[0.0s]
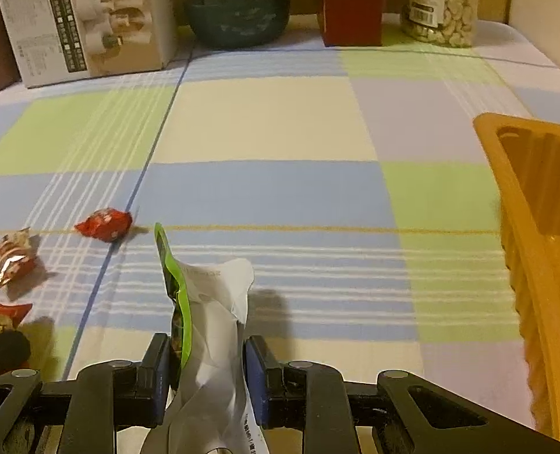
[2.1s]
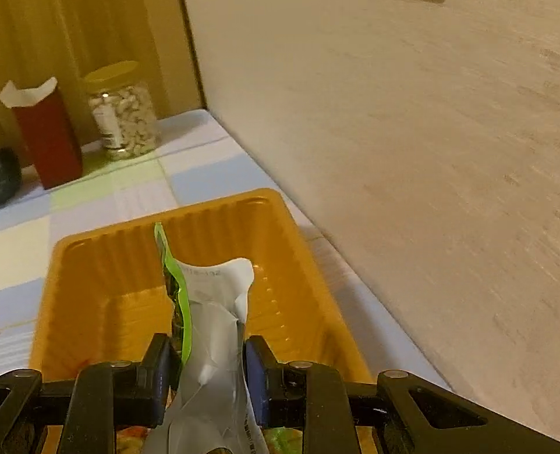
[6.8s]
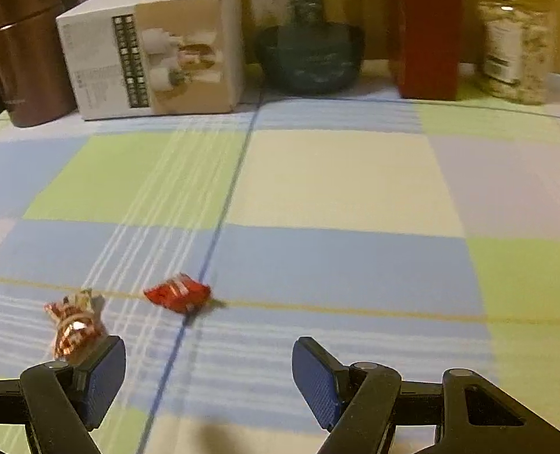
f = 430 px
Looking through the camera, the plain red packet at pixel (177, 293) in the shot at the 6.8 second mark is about 23.6 centimeters away.
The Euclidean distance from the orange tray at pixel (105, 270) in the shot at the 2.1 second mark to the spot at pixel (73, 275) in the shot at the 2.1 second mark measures 3.3 centimeters.
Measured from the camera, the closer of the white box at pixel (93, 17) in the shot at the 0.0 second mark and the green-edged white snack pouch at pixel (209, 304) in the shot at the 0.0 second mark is the green-edged white snack pouch.
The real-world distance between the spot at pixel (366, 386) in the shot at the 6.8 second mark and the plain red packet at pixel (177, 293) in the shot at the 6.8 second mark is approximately 16.8 centimeters.
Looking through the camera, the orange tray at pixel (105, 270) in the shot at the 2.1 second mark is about 37.8 centimeters away.
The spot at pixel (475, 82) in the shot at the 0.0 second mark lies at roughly 39.5 centimeters from the camera.
